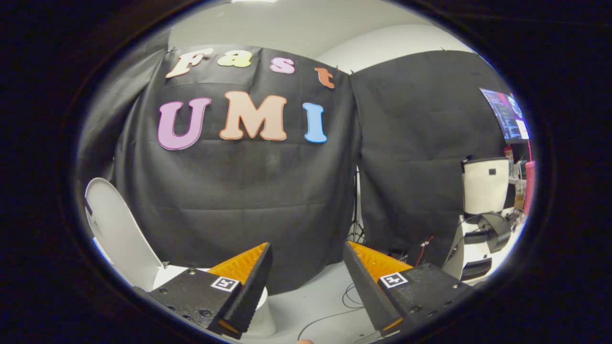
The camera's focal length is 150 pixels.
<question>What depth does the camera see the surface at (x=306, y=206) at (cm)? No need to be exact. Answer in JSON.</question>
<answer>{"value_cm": 73}</answer>
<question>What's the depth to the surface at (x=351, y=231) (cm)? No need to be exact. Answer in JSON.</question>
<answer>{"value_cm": 90}</answer>
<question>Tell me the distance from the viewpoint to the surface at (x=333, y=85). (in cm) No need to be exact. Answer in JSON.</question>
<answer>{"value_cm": 96}</answer>
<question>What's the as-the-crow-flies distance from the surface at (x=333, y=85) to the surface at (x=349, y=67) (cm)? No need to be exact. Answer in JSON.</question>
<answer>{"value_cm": 41}</answer>
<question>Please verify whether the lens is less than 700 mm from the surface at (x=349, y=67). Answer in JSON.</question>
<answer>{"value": false}</answer>
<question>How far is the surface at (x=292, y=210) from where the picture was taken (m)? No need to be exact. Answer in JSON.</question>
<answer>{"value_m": 0.70}</answer>
